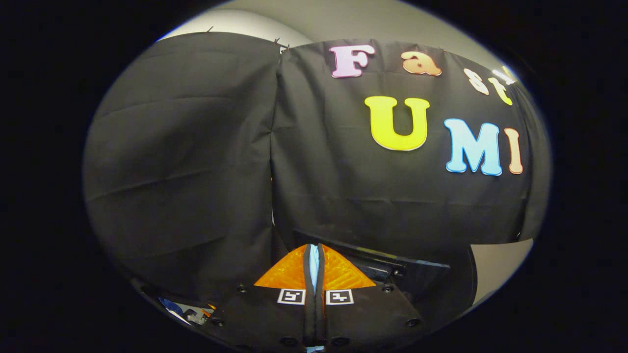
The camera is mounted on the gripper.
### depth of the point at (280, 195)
79.7 cm

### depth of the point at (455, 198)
56.8 cm

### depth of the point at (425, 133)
60.1 cm

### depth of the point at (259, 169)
70.6 cm

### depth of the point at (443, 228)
60.7 cm

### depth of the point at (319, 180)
78.2 cm

